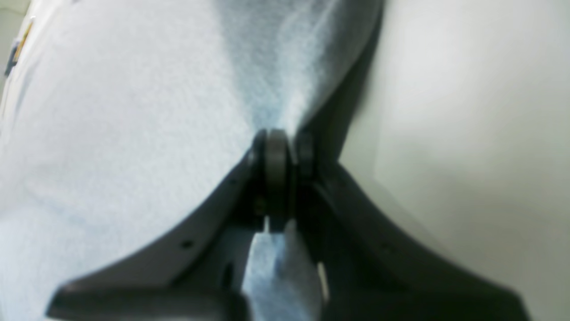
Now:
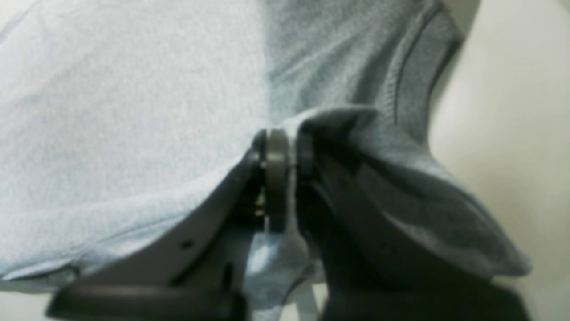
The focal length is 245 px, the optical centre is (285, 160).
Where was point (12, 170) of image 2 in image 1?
[57, 189]
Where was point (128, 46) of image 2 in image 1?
[113, 55]
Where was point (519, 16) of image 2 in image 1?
out of view
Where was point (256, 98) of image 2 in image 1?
[206, 40]
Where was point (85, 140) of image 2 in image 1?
[95, 144]
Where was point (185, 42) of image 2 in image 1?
[148, 27]
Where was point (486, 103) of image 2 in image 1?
out of view
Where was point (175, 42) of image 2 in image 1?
[141, 32]
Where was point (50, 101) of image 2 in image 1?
[73, 126]
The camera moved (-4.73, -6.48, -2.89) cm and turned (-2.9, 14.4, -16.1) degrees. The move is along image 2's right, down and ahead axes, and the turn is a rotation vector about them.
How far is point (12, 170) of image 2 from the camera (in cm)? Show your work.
Match in image 1: (57, 189)
Lens distortion: too large to triangulate
Depth ~ 21.5 cm
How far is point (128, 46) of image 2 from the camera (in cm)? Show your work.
Match in image 1: (113, 55)
Lens distortion: small
Without the rotation = (113, 55) rotated by (2.9, -14.4, 16.1) degrees = (44, -54)
Disparity in y = -54 - 46 = -100 px
Pixels from centre = -54 - 160 = -214 px
Depth = (focal length * move down - pixels from centre * move ahead) / disparity = (245 * (-6.48) - (-214) * (-2.89)) / (-100) = (-1587.6 - 618.46) / (-100) = -2206.06 / (-100) = 22.1 cm
